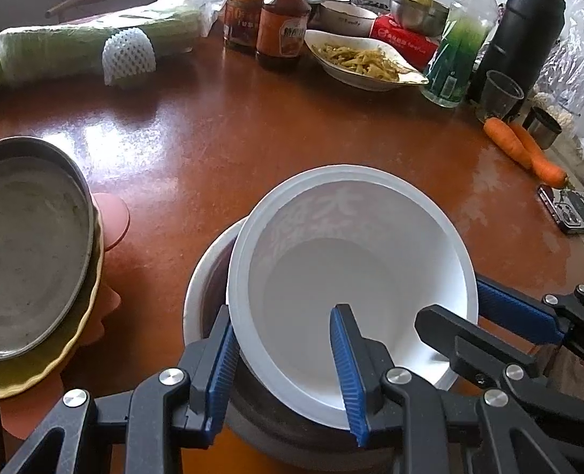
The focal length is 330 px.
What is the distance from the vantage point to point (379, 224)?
15.9 centimetres

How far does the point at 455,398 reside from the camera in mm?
74

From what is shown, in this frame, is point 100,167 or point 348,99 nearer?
point 100,167

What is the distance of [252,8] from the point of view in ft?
1.189

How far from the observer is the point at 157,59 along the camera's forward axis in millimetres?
368

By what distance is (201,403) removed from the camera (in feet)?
0.238

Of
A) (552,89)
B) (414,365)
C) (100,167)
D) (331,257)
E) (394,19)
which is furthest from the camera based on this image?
(552,89)

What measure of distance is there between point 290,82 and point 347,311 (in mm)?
340

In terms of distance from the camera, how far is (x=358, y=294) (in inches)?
6.37

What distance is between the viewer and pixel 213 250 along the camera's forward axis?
16.3 cm

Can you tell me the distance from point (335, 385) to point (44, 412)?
0.466 feet

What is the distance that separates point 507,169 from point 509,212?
0.305ft

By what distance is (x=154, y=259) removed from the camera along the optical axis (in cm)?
20.2

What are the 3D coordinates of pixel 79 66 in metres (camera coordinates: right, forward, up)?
(-0.264, 0.305, 0.210)

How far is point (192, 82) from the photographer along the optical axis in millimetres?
342

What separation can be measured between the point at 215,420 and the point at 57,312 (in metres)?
0.127

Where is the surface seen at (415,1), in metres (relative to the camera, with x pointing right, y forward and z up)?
(0.192, 0.384, 0.361)

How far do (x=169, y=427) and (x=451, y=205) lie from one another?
11.78 inches

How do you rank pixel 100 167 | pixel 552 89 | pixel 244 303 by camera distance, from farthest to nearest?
pixel 552 89, pixel 100 167, pixel 244 303

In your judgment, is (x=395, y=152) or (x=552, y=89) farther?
(x=552, y=89)

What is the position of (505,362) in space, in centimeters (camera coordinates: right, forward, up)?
(7.7, 9.4, -4.6)

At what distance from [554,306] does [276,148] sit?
0.249 m

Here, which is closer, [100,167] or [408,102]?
[100,167]
